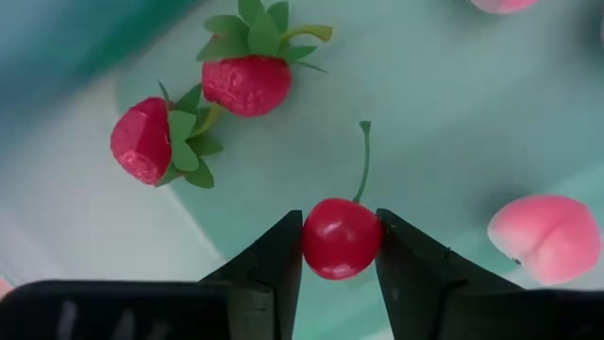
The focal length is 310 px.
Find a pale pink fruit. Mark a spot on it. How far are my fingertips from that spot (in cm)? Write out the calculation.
Where the fingertips would meet: pixel (332, 227), depth ≈ 11.0 cm
Pale pink fruit: pixel (544, 230), depth ≈ 11.1 cm
Ahead = object depth − fingertip depth = 11.1 − 11.0 = 0.1 cm
Right of the fingertips ≈ 7.8 cm
Down from the fingertips ≈ 0.2 cm
Total distance = √(ahead² + right² + down²) = √(0.1² + 7.8² + 0.2²) = 7.8 cm
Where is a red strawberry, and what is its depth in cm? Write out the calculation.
Location: (142, 149)
Opposite edges: (136, 105), (144, 182)
Span in pixels = √((144 − 136)² + (182 − 105)²) = 77 px
Real span ≈ 2.8 cm
Depth = focal length × real span ÷ span in pixels = 310 × 2.8 ÷ 77 = 11.3 cm
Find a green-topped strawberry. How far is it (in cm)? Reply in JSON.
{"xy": [248, 55], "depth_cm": 10.1}
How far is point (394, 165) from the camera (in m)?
0.131
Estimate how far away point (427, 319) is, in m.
0.062
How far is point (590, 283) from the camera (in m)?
0.138
